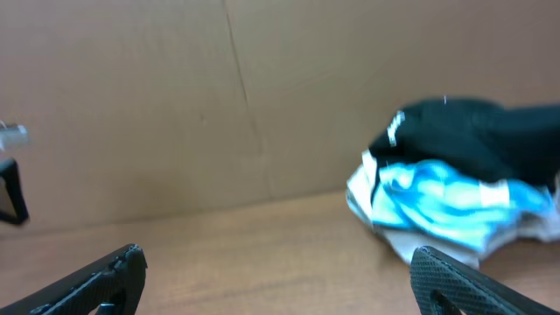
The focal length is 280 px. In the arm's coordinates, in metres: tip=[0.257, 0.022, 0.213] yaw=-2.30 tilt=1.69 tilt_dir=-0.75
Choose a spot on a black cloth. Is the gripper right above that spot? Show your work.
Black cloth: pixel (494, 141)
Where the gripper would land: below the picture
Error right in the picture ≈ 0.232 m
Error up in the picture ≈ 0.228 m
Picture right, in the arm's axes = (cos(yaw), sin(yaw)) = (cos(-2.30), sin(-2.30)) = (-0.666, -0.746)
Picture up, in the arm's axes = (-sin(yaw), cos(yaw)) = (0.746, -0.666)
Move = error right * picture right + error up * picture up = 0.232 * (-0.666, -0.746) + 0.228 * (0.746, -0.666) = (0.016, -0.325) m
New position = tip + move = (0.257, 0.022) + (0.016, -0.325) = (0.273, -0.303) m
Distance to move = sqrt(0.016^2 + (-0.325)^2) = 0.325 m
Lined up (within 0.02 m)? 0.325 >= 0.02, so no
